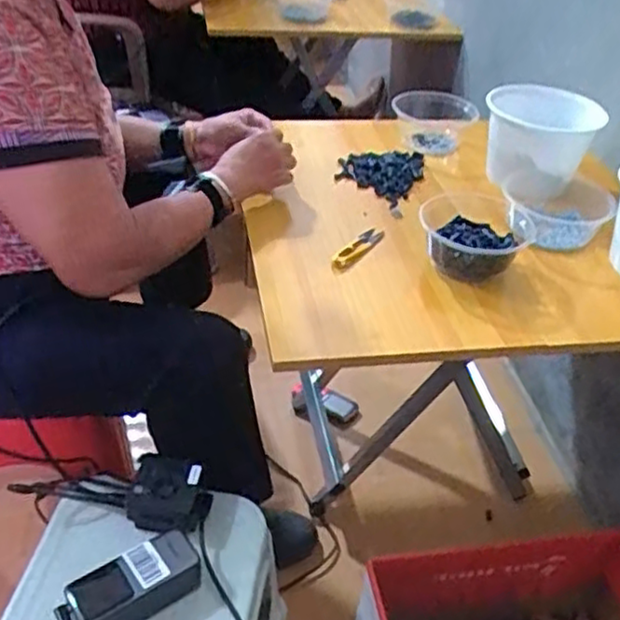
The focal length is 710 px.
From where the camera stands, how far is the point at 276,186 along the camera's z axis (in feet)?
3.22

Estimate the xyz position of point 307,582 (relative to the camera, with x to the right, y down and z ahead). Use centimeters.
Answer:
(-0.4, 41.7, 108.8)

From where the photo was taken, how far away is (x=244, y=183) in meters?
0.94

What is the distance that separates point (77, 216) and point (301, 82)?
143.0 centimetres

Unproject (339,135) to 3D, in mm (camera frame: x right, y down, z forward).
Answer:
(48, -282, 1143)

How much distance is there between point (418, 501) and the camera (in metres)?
1.23

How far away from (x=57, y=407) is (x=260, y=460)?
0.28 meters

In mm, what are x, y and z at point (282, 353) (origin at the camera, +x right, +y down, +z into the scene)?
(-28, 46, 743)

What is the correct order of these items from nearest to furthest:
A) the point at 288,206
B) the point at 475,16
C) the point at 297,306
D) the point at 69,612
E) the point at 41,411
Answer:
the point at 69,612 < the point at 297,306 < the point at 41,411 < the point at 288,206 < the point at 475,16

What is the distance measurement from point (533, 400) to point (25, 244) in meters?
0.99

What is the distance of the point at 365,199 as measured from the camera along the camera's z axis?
103.3 centimetres

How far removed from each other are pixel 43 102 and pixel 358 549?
0.82 meters

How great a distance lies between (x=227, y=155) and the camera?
953 mm

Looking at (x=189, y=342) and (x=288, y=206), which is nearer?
(x=189, y=342)

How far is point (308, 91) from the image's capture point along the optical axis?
84.75 inches

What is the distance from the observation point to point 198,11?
1687 mm

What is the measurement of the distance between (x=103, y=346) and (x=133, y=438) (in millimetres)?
539

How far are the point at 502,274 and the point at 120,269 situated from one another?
1.529 ft

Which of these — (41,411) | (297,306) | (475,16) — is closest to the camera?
(297,306)

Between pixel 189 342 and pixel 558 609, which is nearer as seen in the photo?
pixel 189 342

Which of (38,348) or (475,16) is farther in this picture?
(475,16)

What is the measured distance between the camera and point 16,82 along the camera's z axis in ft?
2.41

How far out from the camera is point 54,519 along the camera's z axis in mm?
850
